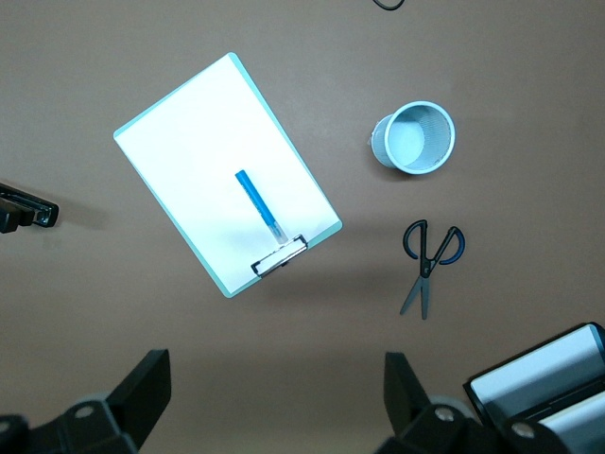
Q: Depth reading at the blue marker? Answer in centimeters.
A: 55.3
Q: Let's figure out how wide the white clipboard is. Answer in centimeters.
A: 22.1
